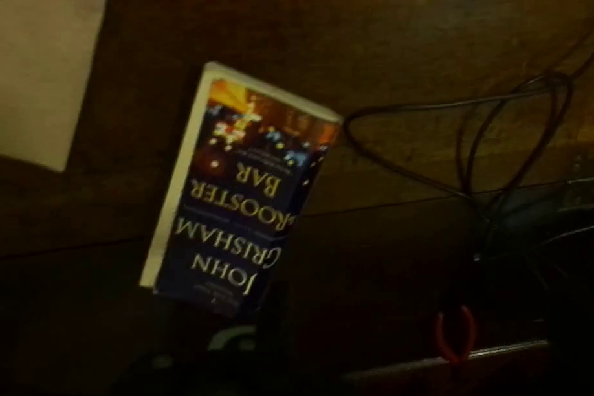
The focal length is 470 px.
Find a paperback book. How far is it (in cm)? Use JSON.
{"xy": [233, 195], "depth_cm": 36.3}
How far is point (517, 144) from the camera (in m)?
0.427
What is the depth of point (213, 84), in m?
0.326
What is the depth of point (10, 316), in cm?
41.9
